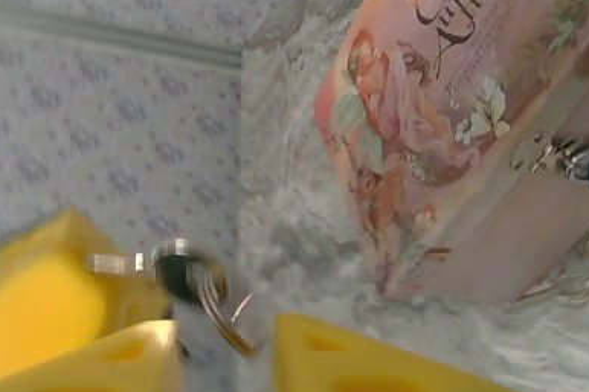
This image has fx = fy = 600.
[request] what's the forward distance to the pink illustrated book at pixel column 530, row 19 from the fingertips along the gripper's pointing direction
Tell me briefly.
[reply] About 18.2 centimeters along the axis.
[request] Is the pink illustrated book at pixel column 530, row 19 left or right of the robot hand? Tell me briefly.
[reply] Hmm, right.
